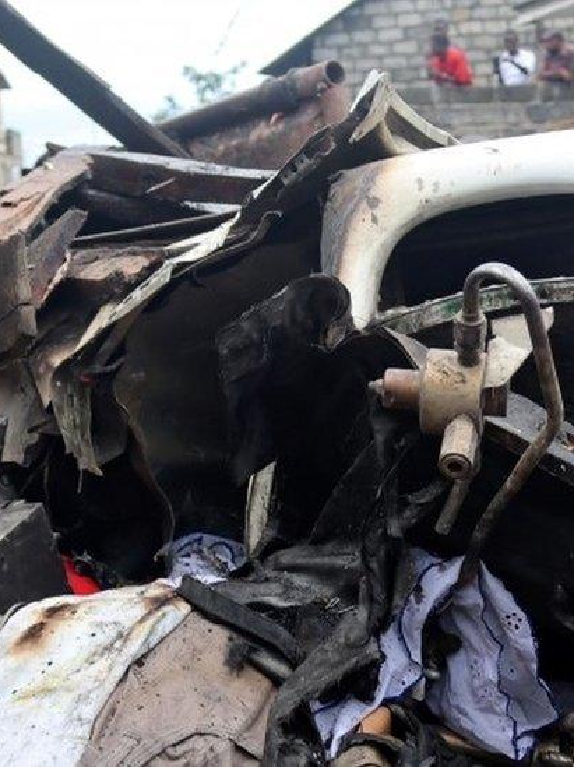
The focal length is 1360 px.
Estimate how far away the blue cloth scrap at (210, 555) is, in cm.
344.7
